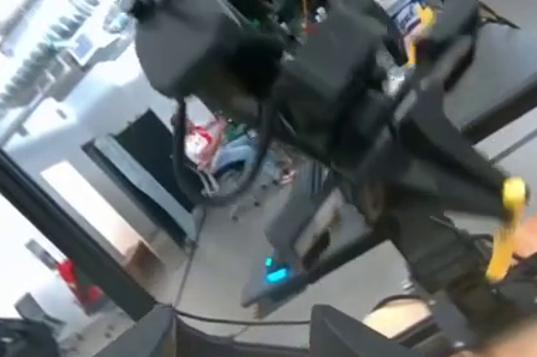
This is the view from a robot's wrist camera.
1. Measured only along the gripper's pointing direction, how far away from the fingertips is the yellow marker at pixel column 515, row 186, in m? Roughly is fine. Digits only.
0.13
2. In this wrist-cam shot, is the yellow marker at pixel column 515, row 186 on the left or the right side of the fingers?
right
